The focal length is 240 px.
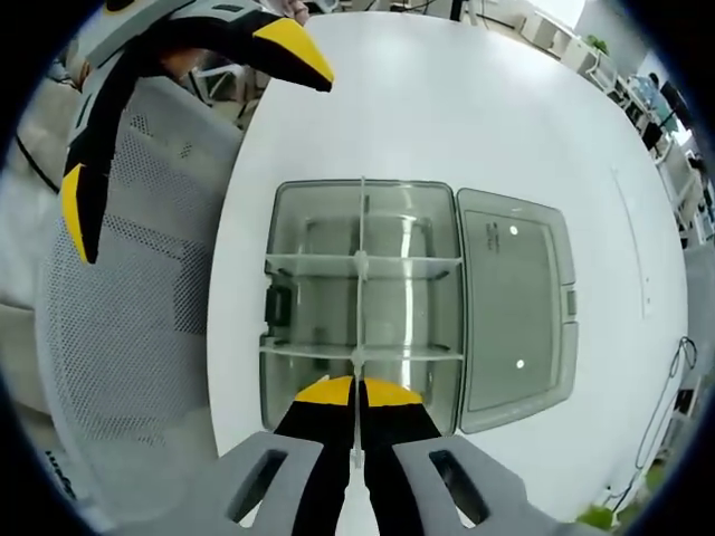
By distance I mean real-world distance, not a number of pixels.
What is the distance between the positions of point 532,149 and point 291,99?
296mm

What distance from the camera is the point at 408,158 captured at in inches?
7.61

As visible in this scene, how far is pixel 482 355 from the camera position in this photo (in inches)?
5.09

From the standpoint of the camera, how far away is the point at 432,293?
0.165 m

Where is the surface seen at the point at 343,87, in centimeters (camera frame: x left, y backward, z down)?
(1.8, -22.2, -22.6)

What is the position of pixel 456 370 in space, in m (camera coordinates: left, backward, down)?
(-0.057, -0.120, 0.056)

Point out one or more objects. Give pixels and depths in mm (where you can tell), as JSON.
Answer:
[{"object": "open box", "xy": [277, 223], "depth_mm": 139}, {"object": "clear divider", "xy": [360, 223]}]

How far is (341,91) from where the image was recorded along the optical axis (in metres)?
0.220

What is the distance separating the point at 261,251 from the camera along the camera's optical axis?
0.596 feet

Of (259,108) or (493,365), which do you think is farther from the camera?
(259,108)

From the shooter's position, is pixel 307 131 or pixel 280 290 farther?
pixel 307 131

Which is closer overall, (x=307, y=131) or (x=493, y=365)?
(x=493, y=365)

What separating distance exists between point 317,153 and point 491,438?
29.9cm

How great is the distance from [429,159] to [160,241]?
10.35 inches

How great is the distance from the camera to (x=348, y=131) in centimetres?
20.4

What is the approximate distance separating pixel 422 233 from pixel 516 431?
0.644ft

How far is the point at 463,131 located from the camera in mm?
200

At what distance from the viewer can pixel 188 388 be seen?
6.40 inches
